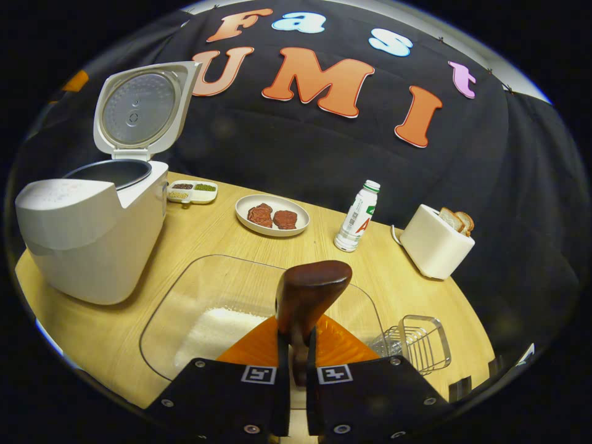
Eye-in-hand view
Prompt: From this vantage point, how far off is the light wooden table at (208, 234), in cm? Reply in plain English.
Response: It's 41.9cm away.

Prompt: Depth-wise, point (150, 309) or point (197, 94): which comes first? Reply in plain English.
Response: Looks like point (150, 309).

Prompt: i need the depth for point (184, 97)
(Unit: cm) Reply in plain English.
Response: It's about 24.2cm away.

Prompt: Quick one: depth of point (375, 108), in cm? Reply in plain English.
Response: Roughly 58.7cm from the viewpoint.

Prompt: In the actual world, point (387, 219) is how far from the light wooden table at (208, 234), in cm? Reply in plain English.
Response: 72.6cm

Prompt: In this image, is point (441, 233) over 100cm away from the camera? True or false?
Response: False

